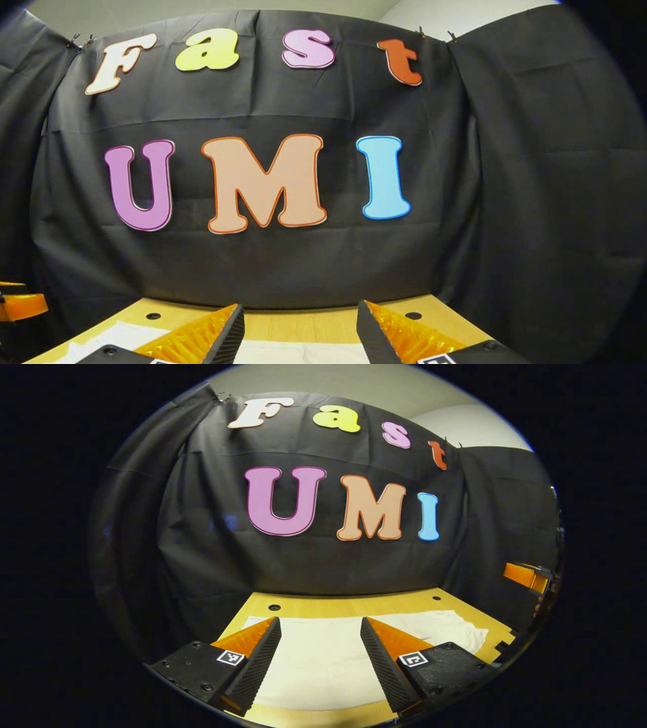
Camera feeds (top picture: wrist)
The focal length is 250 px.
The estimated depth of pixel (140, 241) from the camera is sixty-three centimetres.
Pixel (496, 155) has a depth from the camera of eighty-three centimetres.
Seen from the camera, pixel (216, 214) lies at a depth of seventy-one centimetres.
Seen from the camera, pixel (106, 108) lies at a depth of sixty-one centimetres.
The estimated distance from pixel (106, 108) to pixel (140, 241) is sixty centimetres.
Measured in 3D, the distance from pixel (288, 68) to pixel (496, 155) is ninety-one centimetres.
